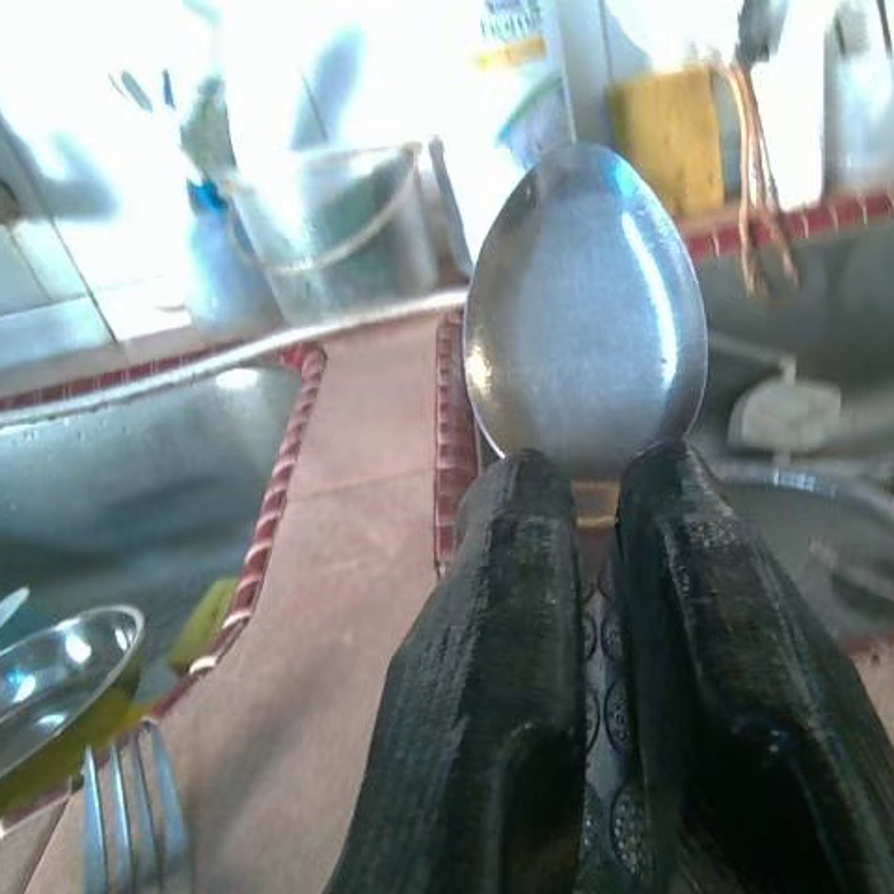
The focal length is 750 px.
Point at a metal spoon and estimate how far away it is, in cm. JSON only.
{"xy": [582, 310], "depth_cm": 11.5}
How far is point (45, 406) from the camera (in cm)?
46.0
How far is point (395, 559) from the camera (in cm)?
24.8
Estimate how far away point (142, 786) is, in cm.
18.8
